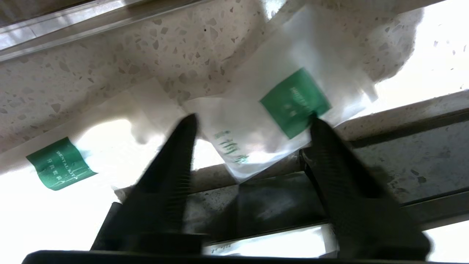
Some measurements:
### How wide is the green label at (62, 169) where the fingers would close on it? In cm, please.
2.7 centimeters

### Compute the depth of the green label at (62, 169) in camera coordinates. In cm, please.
13.2 centimeters

